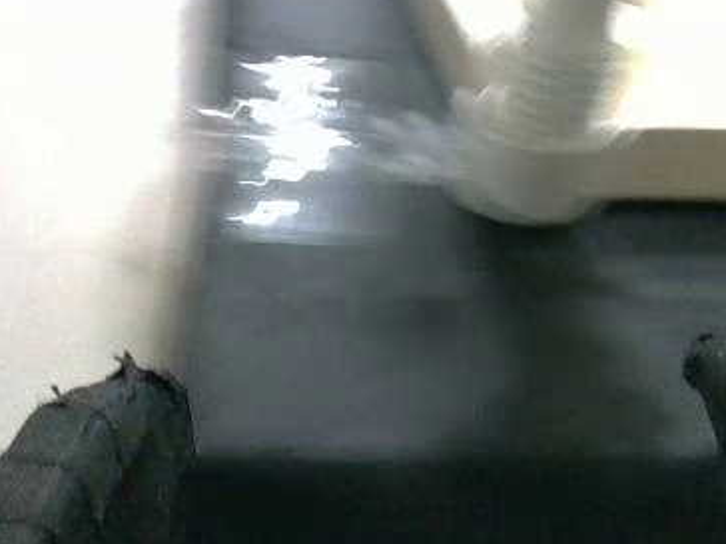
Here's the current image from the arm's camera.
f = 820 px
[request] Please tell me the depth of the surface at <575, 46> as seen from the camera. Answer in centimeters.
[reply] 26.6 centimeters.
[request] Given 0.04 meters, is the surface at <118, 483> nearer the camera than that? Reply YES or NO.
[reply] NO.
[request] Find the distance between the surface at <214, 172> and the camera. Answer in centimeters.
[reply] 30.9 centimeters.
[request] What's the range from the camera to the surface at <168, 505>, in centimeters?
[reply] 9.2 centimeters.
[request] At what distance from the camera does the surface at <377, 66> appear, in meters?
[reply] 0.391 meters.
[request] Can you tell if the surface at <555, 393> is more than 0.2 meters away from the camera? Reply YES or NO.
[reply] YES.
